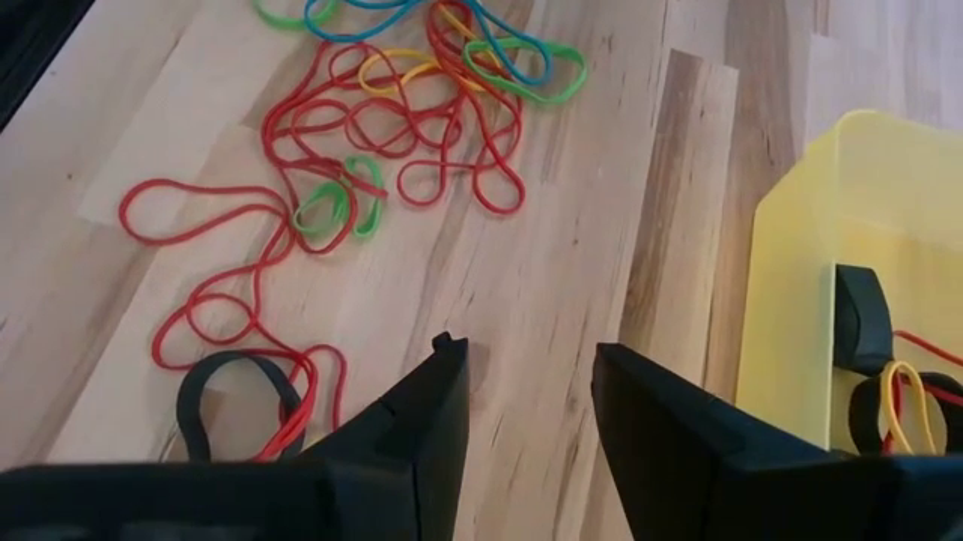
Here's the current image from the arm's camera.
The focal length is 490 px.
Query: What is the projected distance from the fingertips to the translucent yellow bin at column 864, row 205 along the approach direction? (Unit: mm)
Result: 160 millimetres
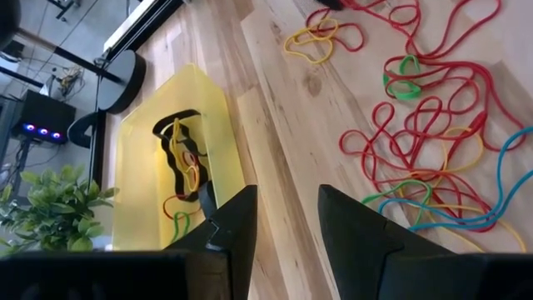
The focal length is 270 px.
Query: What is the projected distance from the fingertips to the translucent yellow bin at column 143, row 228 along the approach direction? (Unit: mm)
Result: 228 millimetres
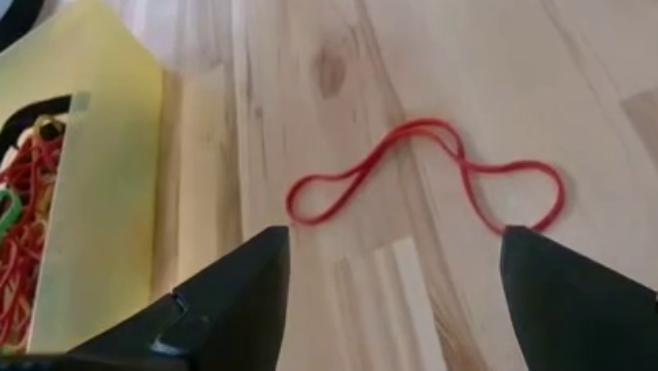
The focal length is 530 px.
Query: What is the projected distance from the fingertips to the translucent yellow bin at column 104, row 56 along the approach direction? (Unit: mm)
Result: 217 millimetres
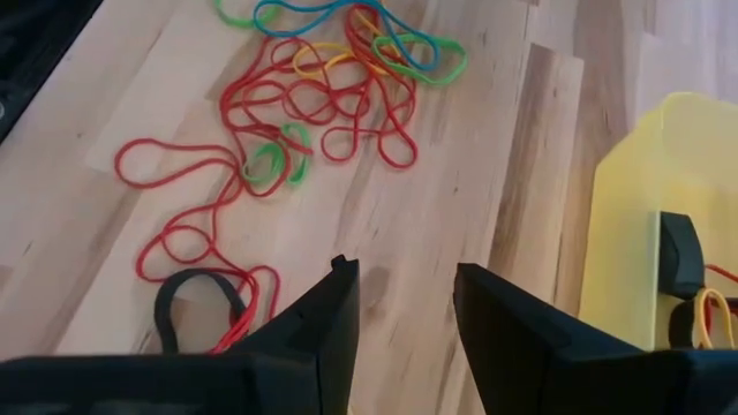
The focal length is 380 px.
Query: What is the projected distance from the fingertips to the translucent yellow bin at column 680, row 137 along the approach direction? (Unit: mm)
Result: 136 millimetres
